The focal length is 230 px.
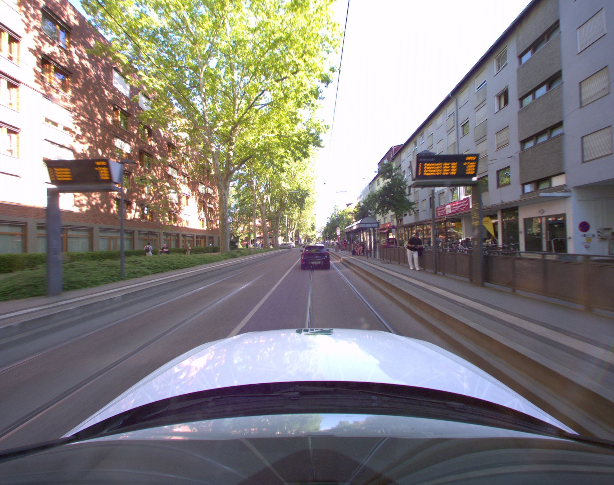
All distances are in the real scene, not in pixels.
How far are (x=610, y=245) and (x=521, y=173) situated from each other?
5.80m

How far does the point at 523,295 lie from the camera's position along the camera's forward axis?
4.91 m

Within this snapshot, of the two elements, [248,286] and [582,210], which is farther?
[582,210]

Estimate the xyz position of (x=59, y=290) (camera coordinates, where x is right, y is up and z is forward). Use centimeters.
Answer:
(-675, -130, 616)

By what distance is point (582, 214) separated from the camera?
478 inches

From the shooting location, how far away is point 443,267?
8.19m

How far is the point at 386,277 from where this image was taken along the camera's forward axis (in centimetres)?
740

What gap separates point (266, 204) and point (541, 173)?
4222cm

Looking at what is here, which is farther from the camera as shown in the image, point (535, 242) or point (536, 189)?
point (535, 242)

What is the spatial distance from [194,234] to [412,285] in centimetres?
3749

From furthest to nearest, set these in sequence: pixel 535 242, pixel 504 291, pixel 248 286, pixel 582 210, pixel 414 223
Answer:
pixel 414 223
pixel 535 242
pixel 582 210
pixel 248 286
pixel 504 291

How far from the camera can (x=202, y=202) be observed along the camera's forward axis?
39.6 metres

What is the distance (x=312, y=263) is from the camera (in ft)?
41.4

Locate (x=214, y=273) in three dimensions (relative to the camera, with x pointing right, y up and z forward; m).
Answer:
(-4.71, -1.57, 11.10)

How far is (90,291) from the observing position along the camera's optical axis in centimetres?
648

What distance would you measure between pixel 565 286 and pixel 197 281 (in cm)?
1053

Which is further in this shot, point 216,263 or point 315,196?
point 315,196

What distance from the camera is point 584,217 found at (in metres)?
12.2

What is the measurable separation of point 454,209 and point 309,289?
59.5ft

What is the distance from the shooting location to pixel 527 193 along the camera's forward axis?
14.6 metres

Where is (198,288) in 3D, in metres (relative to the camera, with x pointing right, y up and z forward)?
(-4.05, -1.67, 8.26)

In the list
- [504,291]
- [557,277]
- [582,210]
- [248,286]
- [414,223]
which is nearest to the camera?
[557,277]

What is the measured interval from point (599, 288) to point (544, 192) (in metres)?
11.9
